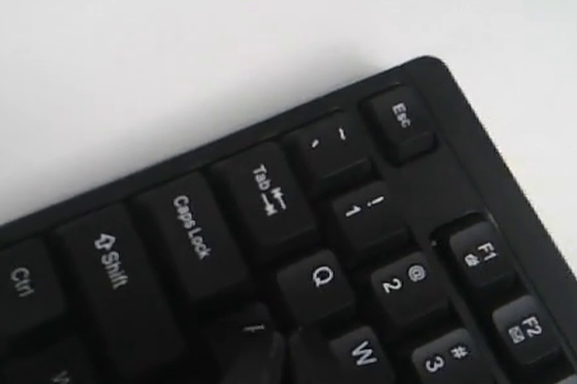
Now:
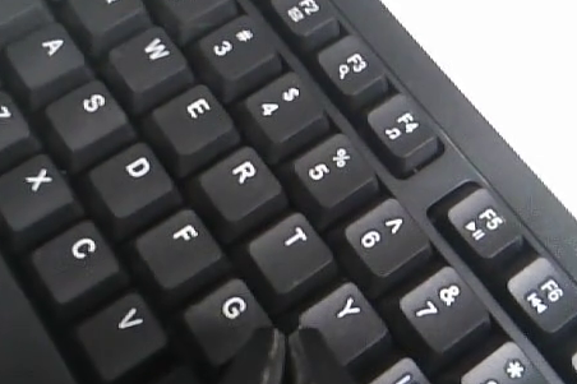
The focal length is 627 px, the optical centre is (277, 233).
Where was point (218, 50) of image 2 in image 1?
[432, 366]
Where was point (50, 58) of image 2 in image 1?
hidden
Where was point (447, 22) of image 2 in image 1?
out of view
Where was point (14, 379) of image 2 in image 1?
out of view
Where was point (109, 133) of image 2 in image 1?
out of view
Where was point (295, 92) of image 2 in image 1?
out of view
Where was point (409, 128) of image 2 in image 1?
out of view
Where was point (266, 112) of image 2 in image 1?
out of view
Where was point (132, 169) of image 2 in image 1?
out of view
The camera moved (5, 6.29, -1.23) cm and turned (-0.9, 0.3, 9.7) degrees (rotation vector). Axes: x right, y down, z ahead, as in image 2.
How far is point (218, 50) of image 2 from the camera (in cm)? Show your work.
Same point in image 1: (432, 366)
Lens distortion: small
With the camera's turn undone = (432, 366) rotated by (0.9, -0.3, -9.7) degrees = (447, 328)
Parallax in y = 328 − 50 = 278 px
Pixels from centre = 328 − 233 = 95 px
Depth = (focal length × move down − pixels from centre × move ahead) / parallax = (627 × 6.29 − 95 × (-1.23)) / 278 = (3943.83 − (-116.85)) / 278 = 4060.68 / 278 = 14.6 cm
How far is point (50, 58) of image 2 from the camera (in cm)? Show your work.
Same point in image 1: hidden, so can't triangulate
Estimated depth ≈ 14.6 cm
